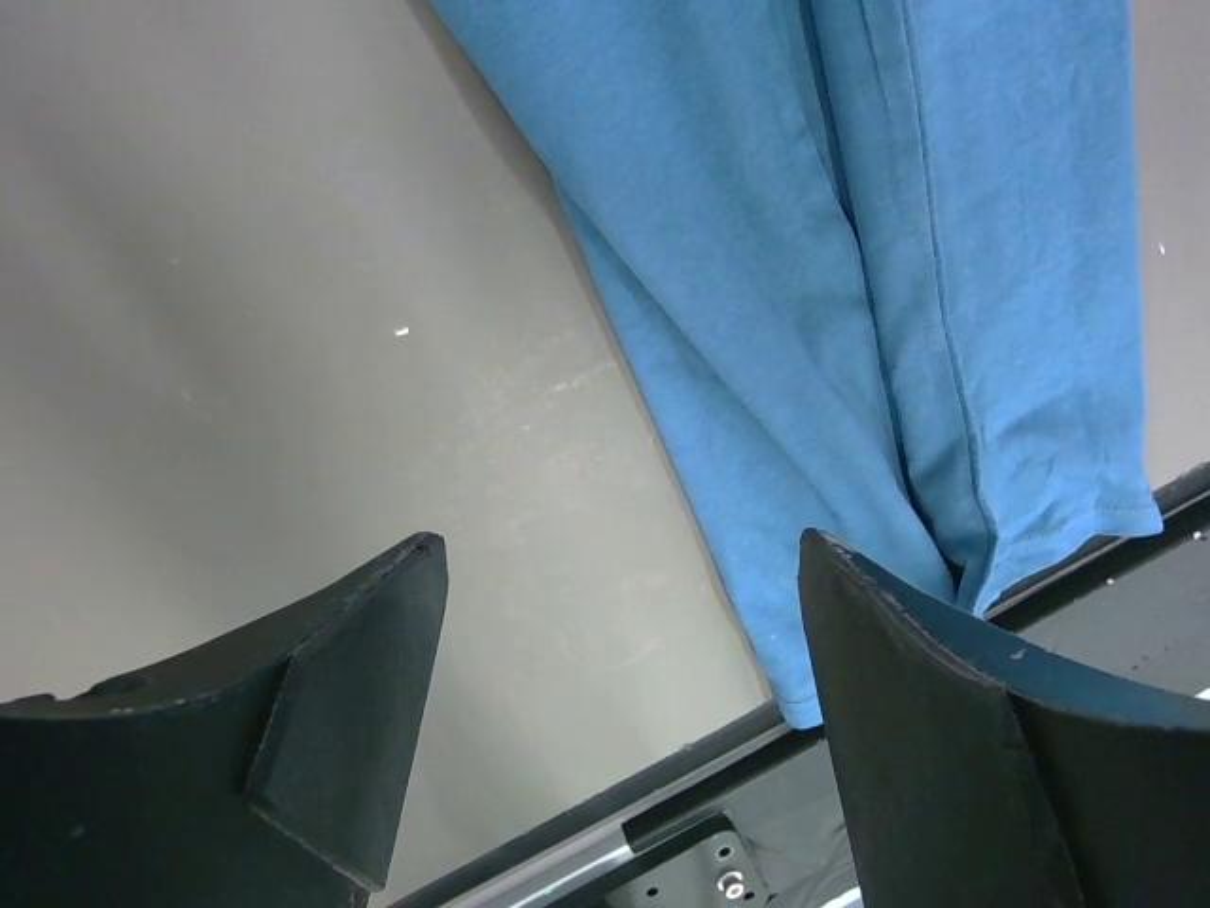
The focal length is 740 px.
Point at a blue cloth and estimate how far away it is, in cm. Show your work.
Position in the image: (851, 212)
Opposite edges: (630, 359), (1129, 113)
Apparent span = √((1129 − 630)² + (359 − 113)²) = 556 px
Physical span ≈ 20.5 cm
Depth = focal length × physical span / apparent span = 740 × 20.5 / 556 = 27.3 cm
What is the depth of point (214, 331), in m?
0.222
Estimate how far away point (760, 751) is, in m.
0.360
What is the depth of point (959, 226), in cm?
26.8
